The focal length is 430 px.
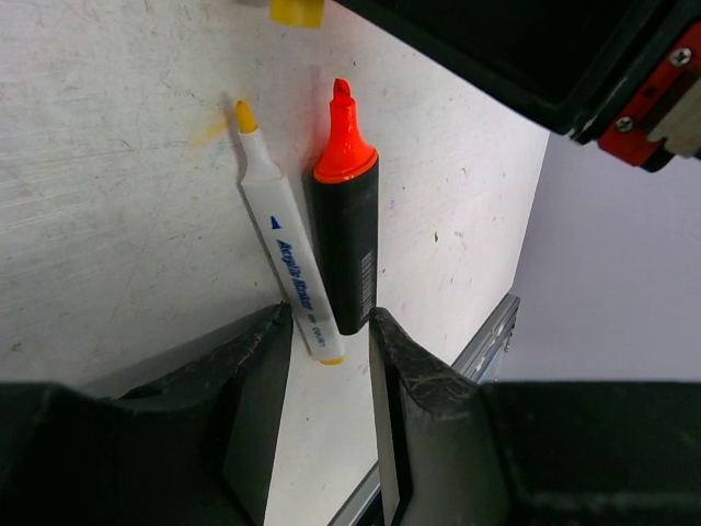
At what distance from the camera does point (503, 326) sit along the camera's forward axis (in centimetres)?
56.6

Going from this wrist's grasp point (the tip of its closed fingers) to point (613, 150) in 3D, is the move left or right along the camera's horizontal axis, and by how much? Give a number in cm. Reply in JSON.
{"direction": "right", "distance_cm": 4.9}

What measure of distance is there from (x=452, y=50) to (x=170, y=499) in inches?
3.35

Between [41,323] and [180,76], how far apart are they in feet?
0.20

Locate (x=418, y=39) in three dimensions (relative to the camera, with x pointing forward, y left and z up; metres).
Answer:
(0.077, -0.014, 0.041)

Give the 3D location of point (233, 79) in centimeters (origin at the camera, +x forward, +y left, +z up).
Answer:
(10.8, 2.7, 4.7)

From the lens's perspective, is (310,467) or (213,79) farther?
(310,467)

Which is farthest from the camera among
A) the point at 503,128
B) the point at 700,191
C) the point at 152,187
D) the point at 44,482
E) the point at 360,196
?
the point at 700,191

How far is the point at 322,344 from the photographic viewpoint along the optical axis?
16.8 centimetres

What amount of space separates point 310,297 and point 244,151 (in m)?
0.06

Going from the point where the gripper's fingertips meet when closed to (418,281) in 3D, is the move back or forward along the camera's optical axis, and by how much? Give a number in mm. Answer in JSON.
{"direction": "forward", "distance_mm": 110}

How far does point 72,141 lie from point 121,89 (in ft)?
0.05

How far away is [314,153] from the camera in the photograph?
5.60 inches

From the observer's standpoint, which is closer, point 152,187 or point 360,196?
point 152,187

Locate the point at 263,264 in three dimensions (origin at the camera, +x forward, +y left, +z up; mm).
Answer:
(139, 25, 1)

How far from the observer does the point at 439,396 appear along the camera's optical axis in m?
0.07

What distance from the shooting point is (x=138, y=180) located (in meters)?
0.10

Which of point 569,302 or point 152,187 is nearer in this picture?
point 152,187

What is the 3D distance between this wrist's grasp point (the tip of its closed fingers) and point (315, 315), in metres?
0.008

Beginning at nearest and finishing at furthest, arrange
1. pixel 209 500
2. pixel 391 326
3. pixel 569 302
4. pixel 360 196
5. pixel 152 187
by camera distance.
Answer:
pixel 209 500 → pixel 152 187 → pixel 391 326 → pixel 360 196 → pixel 569 302

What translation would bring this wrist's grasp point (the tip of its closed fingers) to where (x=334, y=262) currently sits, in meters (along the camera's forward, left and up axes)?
(0.004, -0.003, 0.018)

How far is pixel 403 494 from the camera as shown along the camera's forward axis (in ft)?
0.24

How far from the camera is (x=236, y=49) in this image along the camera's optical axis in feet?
0.35

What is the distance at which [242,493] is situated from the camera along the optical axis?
92 millimetres

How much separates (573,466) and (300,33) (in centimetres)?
12.4

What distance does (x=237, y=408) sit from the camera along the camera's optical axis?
0.285 feet

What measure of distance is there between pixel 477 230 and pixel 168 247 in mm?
268
